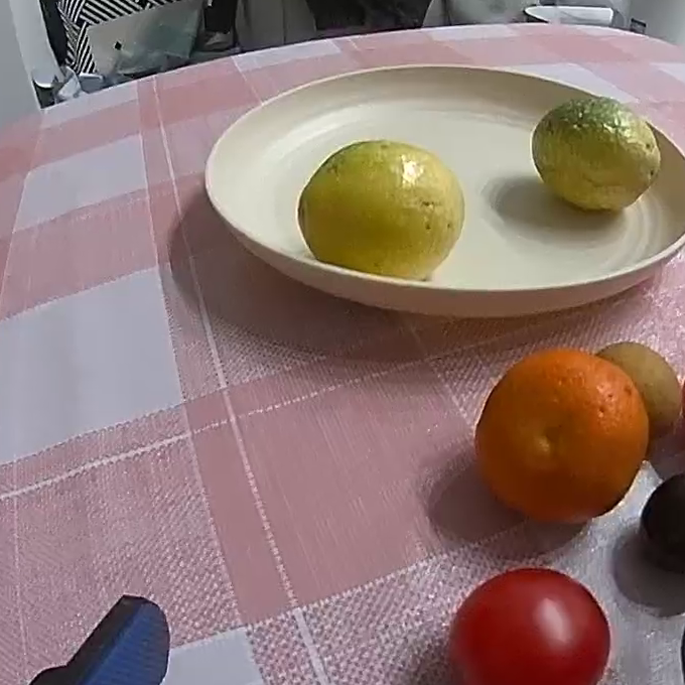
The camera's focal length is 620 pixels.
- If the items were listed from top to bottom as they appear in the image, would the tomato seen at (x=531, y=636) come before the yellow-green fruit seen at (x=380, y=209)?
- No
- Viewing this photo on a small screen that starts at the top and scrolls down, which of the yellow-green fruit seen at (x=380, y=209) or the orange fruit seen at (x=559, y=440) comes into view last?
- The orange fruit
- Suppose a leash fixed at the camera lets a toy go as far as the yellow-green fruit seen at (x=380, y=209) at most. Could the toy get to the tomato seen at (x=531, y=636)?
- Yes
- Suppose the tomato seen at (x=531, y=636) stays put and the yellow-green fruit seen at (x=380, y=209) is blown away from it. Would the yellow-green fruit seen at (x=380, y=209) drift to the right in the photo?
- No
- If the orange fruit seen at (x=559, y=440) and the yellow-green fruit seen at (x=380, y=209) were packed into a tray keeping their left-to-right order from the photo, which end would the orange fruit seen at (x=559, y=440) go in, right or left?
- Right
